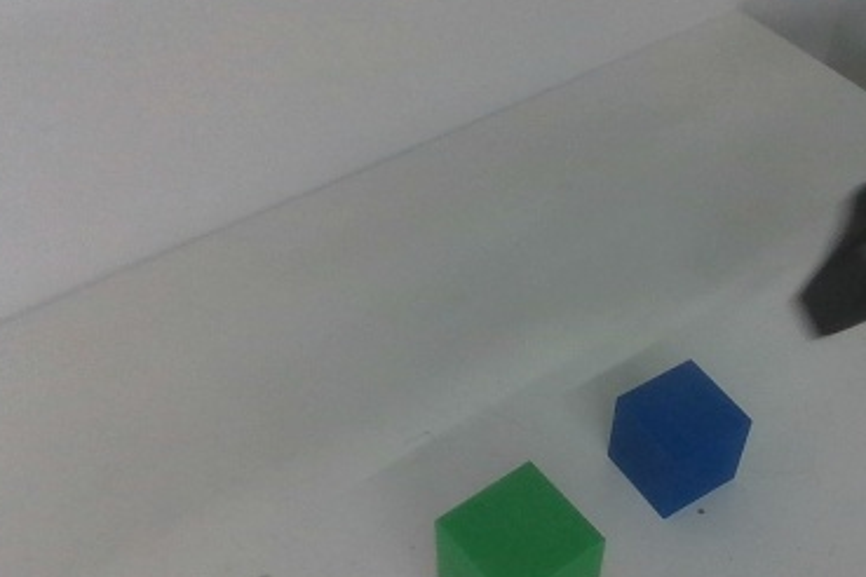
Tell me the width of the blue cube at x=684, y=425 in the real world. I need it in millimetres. That'd be about 66 millimetres.
